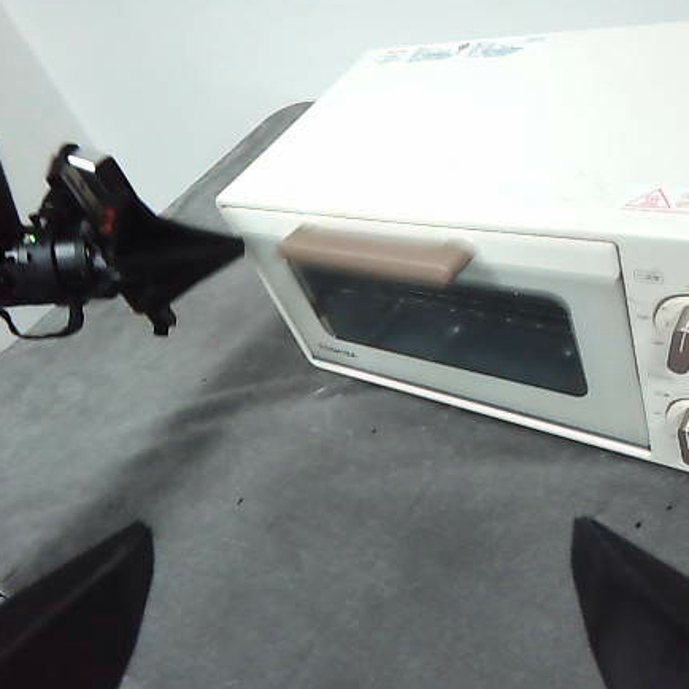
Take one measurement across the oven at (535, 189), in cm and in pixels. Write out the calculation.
Physical size ≈ 27.7 cm
Endpoints: (535, 37), (535, 427)
Apparent size = 427 − 37 = 390 px
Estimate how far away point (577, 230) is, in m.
0.350
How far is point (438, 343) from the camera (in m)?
0.510
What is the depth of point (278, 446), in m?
0.615
